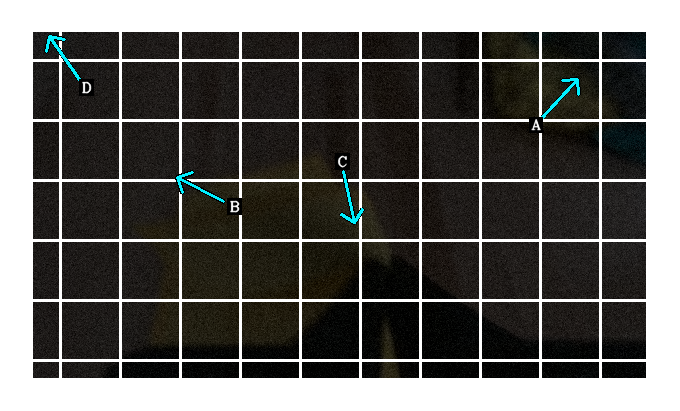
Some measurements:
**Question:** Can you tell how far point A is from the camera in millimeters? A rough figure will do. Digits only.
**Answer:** 316

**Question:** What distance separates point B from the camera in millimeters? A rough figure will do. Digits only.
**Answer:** 248

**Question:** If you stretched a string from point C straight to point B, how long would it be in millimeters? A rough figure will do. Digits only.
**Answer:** 181

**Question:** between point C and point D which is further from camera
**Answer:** point D

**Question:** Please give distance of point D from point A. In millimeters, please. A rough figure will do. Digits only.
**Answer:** 456

